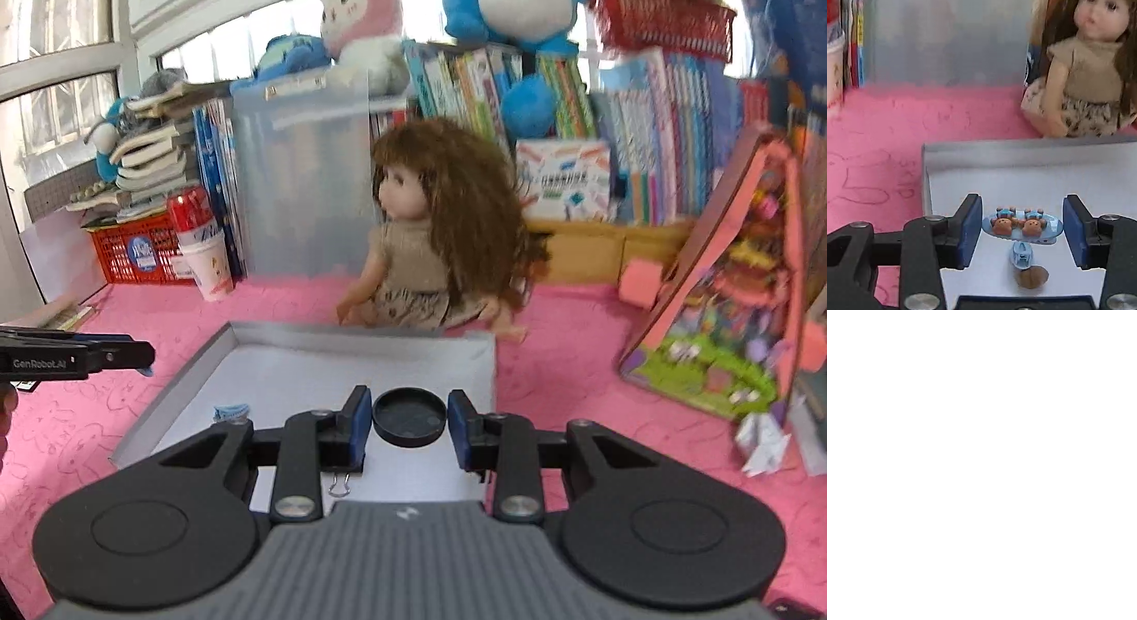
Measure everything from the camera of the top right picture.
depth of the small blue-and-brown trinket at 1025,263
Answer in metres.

0.252

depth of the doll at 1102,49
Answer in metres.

0.384

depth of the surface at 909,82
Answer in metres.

0.462

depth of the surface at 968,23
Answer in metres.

0.438

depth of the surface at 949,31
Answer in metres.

0.442

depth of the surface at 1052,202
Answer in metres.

0.325

